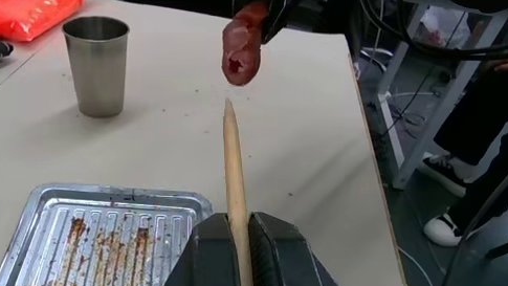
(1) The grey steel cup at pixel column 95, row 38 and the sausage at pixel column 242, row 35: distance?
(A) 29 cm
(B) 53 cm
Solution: (A) 29 cm
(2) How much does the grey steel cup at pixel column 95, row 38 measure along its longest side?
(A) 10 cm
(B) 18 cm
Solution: (A) 10 cm
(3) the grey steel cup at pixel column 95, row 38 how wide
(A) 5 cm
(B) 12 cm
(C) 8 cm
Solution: (A) 5 cm
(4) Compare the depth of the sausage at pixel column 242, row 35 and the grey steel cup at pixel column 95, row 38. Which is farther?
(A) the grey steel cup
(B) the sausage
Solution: (A) the grey steel cup
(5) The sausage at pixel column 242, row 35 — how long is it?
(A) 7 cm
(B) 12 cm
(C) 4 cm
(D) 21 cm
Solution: (C) 4 cm
